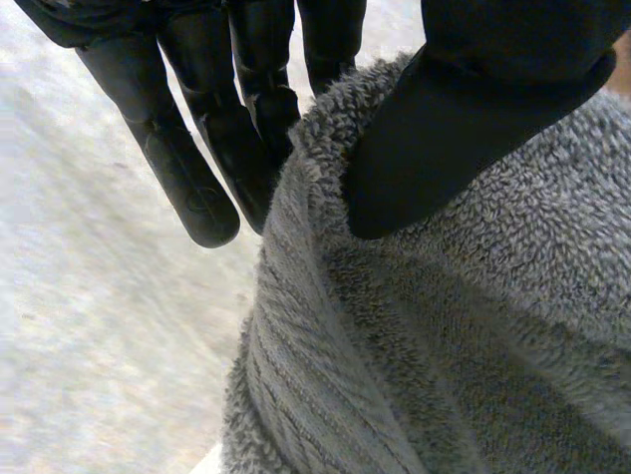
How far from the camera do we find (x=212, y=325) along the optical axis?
62.0 cm

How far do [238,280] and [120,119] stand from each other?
1.016 feet

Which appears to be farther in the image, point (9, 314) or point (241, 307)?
point (241, 307)

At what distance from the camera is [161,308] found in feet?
1.927

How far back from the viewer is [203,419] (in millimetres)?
593

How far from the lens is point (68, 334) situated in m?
0.525

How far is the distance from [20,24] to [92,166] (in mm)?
215

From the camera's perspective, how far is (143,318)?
1.879 ft

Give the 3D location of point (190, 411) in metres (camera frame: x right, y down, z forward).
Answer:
(-0.188, 0.264, 0.586)

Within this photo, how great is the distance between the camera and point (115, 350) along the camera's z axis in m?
0.549

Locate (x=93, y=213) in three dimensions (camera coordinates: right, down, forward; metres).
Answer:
(-0.319, -0.034, 0.560)

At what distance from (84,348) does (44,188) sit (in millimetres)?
227

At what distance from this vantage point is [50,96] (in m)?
0.554

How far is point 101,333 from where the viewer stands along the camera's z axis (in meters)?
0.544

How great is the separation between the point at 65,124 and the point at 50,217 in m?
0.136

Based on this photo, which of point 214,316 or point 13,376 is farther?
point 214,316

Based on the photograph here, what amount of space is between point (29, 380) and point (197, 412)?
22.6 centimetres

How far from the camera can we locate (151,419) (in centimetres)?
55.8

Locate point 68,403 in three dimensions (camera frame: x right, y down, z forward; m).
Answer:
(-0.328, 0.221, 0.515)

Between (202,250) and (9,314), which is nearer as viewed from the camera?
(9,314)

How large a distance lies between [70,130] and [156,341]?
32.9 cm
